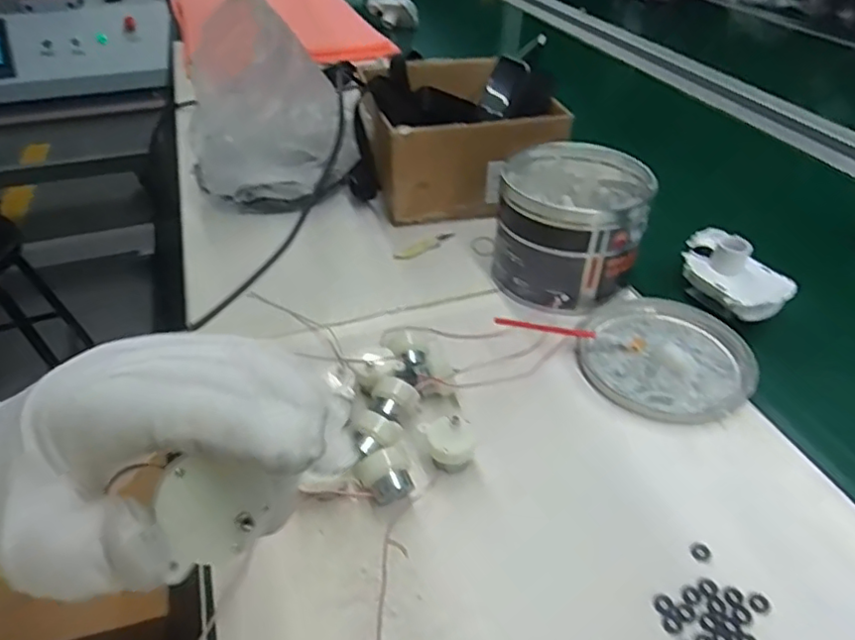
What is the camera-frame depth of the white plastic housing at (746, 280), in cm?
52.5
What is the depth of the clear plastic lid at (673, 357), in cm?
47.3
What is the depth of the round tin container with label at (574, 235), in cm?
54.0
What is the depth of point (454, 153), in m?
0.634
